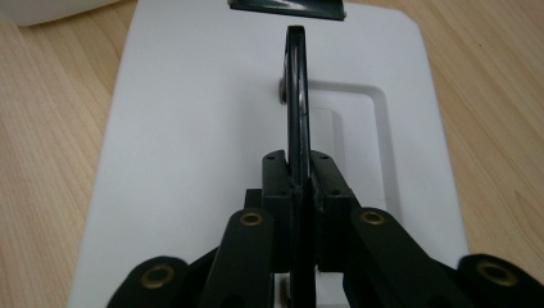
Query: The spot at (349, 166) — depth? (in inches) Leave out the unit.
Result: 6.0
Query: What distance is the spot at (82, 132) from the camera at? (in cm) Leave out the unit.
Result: 15.9
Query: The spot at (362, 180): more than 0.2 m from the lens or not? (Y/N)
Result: N
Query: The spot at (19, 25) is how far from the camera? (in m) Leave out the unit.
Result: 0.163
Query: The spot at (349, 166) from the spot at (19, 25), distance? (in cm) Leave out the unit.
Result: 20.8
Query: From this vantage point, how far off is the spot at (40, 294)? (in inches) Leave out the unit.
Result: 5.4
